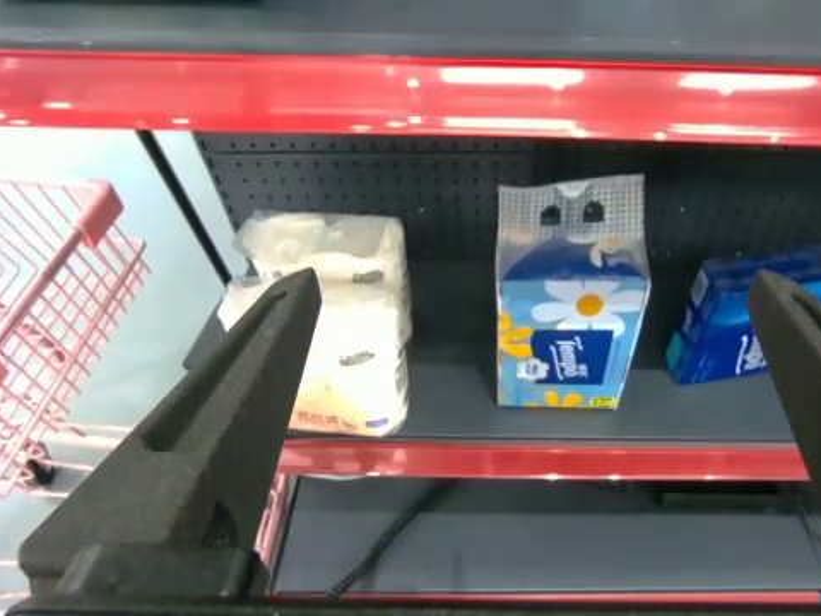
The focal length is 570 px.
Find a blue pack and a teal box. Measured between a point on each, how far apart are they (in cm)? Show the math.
Blue pack: at (715, 351), depth ≈ 61.4 cm
Teal box: at (570, 223), depth ≈ 50.6 cm
Difference in the image plane ≈ 21.1 cm
Depth difference = 61.4 - 50.6 = 10.8 cm
Total distance = sqrt(difference in the image plane^2 + depth difference^2) = sqrt(21.1^2 + 10.8^2) = 23.7 cm
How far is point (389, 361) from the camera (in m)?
0.544
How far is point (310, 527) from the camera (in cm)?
94.2
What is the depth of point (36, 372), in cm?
52.8
